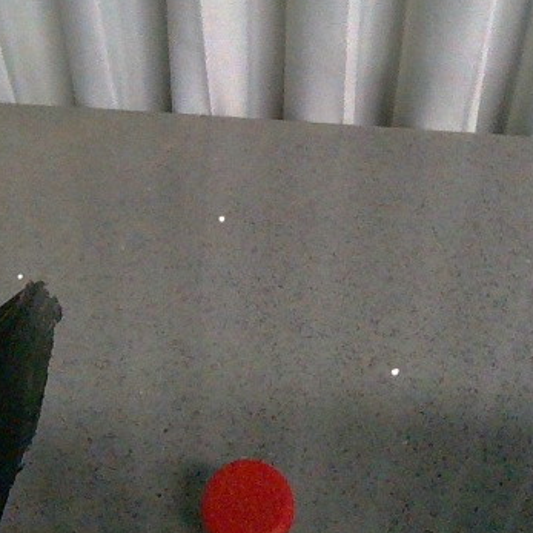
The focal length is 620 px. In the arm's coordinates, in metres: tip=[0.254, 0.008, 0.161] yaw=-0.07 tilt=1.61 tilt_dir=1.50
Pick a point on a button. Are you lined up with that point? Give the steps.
Button: at (249, 498)
Where the gripper would land if lowered straight down: below the image
Error right in the image: about -0.001 m
Error up in the image: about 0.077 m
Image right, in the arm's axes = (cos(yaw), sin(yaw)) = (cos(-0.07), sin(-0.07)) = (0.998, -0.070)
Image up, in the arm's axes = (-sin(yaw), cos(yaw)) = (0.070, 0.998)
Move = error right * image right + error up * image up = -0.001 * (0.998, -0.070) + 0.077 * (0.070, 0.998) = (0.004, 0.077) m
Target = tip + move = (0.254, 0.008) + (0.004, 0.077) = (0.258, 0.085) m
Length of the move = sqrt(0.004^2 + 0.077^2) = 0.077 m
Lined up (within 0.02 m)? 0.077 >= 0.02, so no
